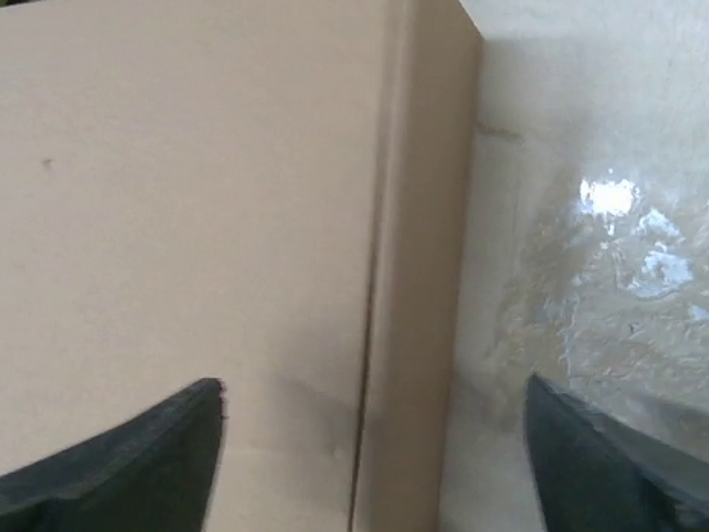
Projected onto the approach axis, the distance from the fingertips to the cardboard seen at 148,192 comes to 2.6 inches.
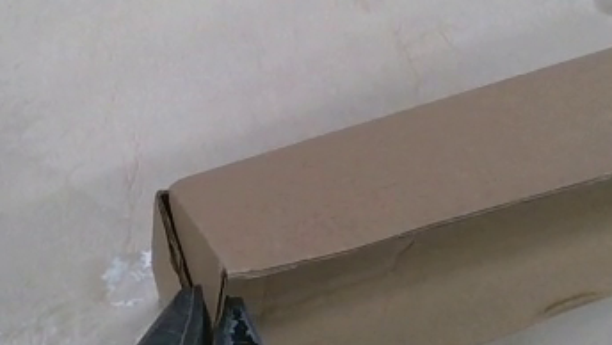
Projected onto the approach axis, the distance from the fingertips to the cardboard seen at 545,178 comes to 1.2 inches.
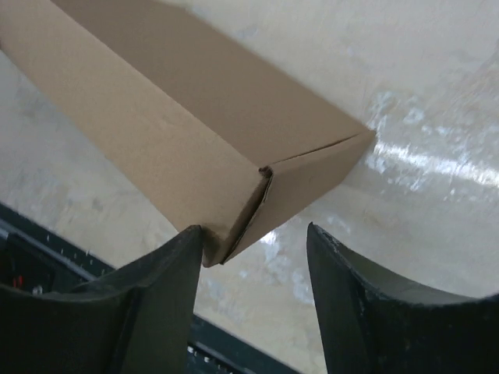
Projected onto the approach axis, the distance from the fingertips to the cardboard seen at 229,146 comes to 0.7 inches.
